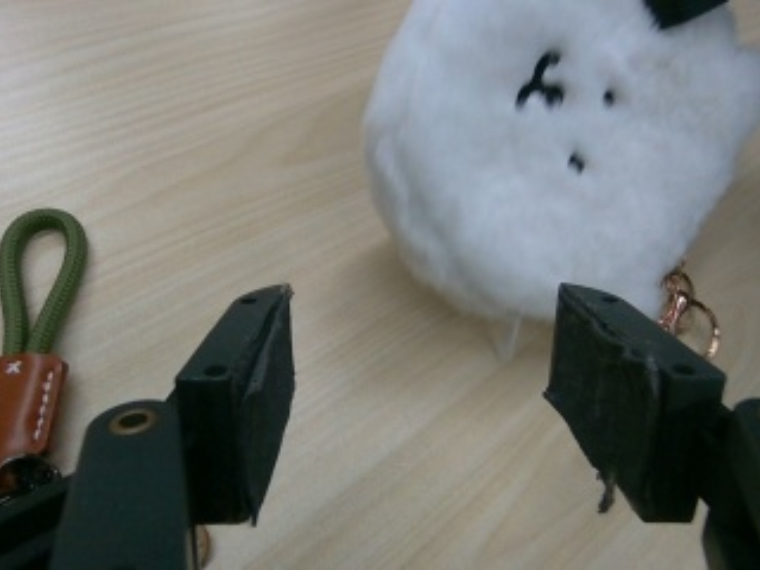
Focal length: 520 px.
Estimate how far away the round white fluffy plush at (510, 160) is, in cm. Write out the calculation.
Physical span ≈ 12.8 cm
Opposite edges: (369, 160), (735, 160)
Apparent span = 735 − 369 = 366 px
Distance = focal length × physical span ÷ apparent span = 520 × 12.8 ÷ 366 = 18.2 cm
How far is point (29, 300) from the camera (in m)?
0.180
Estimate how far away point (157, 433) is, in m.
0.065
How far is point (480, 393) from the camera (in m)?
0.192
